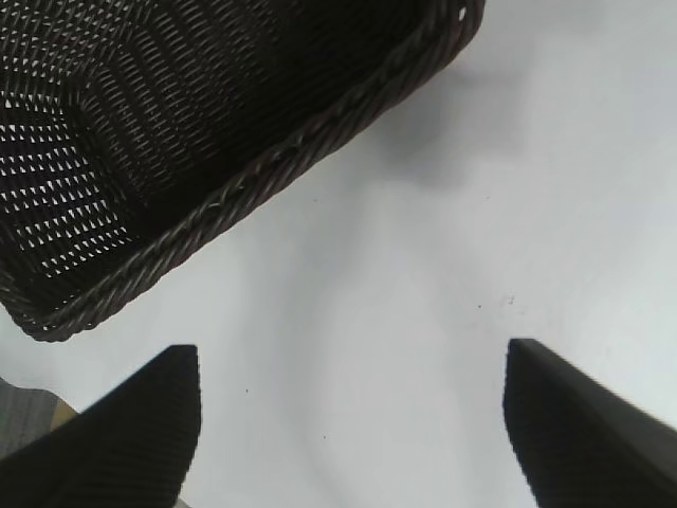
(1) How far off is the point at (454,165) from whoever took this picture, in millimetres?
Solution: 290 mm.
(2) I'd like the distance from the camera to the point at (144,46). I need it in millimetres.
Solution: 339 mm.
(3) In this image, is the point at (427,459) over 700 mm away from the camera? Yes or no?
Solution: No.
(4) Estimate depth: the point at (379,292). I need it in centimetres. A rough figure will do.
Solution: 31 cm.
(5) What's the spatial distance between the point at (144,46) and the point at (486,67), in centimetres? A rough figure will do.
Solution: 21 cm.
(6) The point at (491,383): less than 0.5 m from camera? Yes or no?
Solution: Yes.
